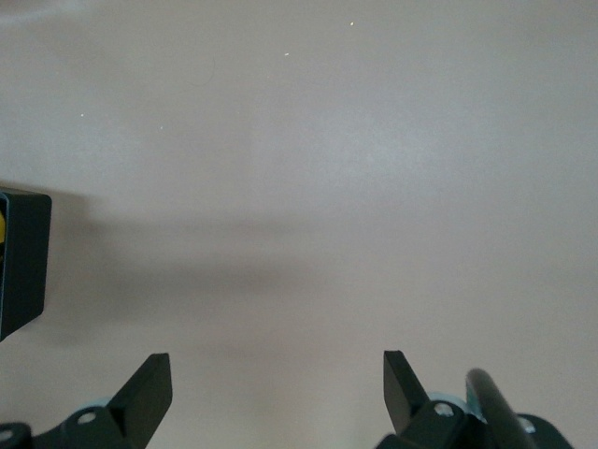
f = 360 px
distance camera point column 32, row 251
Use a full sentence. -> From the viewpoint of this photo, point column 32, row 251 is 59.3 centimetres away.
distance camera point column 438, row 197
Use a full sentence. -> From the viewpoint of this photo, point column 438, row 197 is 59.9 centimetres away.
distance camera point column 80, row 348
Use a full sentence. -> From the viewpoint of this photo, point column 80, row 348 is 66.4 centimetres away.
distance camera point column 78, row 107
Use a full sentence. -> From the viewpoint of this photo, point column 78, row 107 is 60.8 centimetres away.
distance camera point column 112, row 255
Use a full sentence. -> From the viewpoint of this photo, point column 112, row 255 is 63.9 centimetres away.
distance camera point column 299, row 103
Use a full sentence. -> From the viewpoint of this photo, point column 299, row 103 is 59.0 centimetres away.
